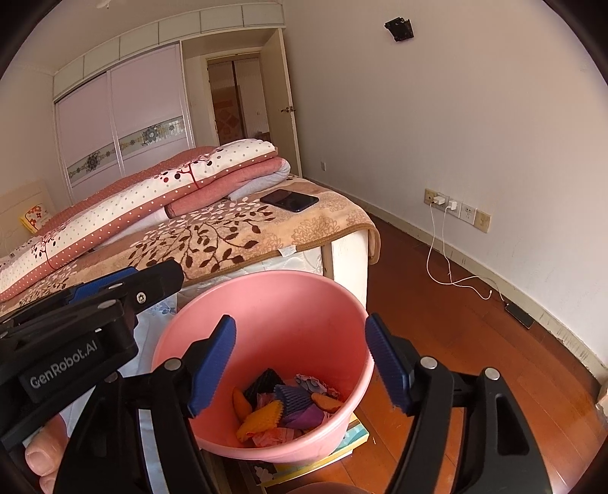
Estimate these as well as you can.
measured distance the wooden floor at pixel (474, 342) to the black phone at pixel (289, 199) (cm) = 80.3
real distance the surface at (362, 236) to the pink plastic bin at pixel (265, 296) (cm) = 29.9
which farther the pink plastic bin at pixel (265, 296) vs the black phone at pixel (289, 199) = black phone
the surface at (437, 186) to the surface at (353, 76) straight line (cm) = 97.3
